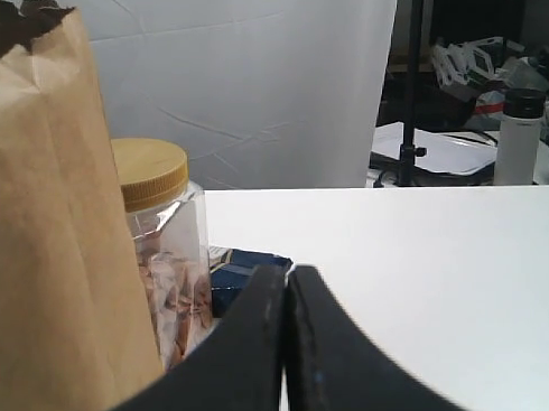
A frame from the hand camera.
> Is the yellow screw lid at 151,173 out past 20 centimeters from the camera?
Yes
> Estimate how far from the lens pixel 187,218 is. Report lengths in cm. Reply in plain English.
The camera is 37.0 centimeters from pixel 187,218.
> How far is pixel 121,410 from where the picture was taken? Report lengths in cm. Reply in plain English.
Around 6.4 centimeters.
